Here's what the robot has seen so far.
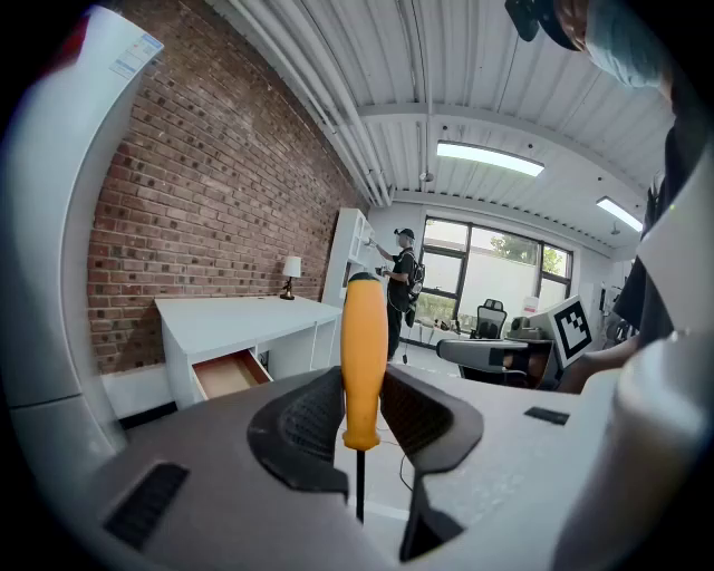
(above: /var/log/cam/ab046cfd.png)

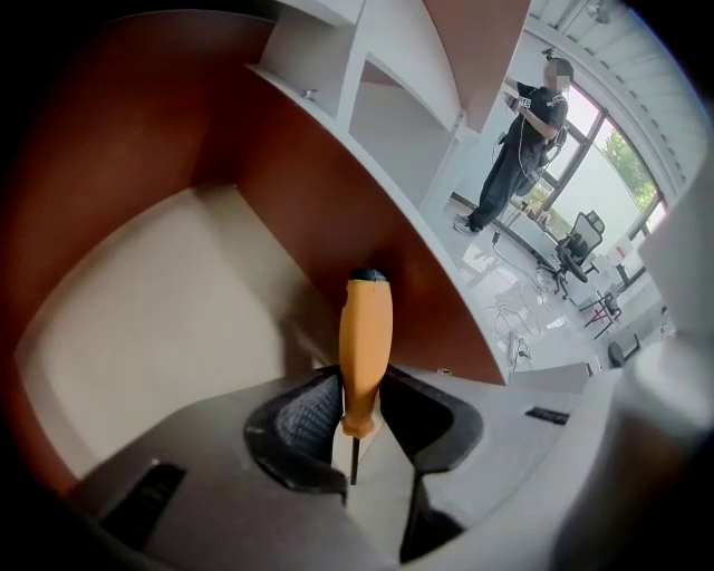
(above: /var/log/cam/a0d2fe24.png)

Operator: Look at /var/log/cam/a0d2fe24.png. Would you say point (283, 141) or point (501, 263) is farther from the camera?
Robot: point (501, 263)
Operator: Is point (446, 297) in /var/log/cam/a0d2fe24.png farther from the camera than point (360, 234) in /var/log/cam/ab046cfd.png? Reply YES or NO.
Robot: NO
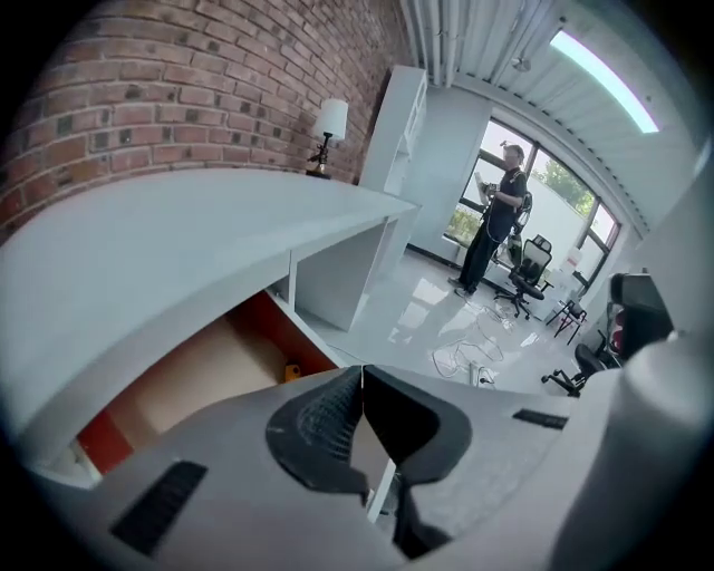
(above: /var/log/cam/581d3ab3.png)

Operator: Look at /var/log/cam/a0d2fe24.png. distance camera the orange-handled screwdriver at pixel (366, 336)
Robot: 0.3 feet
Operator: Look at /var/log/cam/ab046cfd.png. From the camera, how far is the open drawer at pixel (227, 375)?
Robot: 2.0 feet
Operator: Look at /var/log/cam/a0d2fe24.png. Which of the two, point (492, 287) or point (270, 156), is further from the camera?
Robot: point (492, 287)
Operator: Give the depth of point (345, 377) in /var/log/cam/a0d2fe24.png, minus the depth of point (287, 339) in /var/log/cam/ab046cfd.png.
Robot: -4.0 feet
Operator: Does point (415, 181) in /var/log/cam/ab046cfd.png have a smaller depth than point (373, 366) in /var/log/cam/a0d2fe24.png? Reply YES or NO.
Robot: NO
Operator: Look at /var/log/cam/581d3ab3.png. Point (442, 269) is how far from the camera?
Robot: 8.3 feet
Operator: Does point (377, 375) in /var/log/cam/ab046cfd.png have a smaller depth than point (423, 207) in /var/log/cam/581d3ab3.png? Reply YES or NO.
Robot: YES
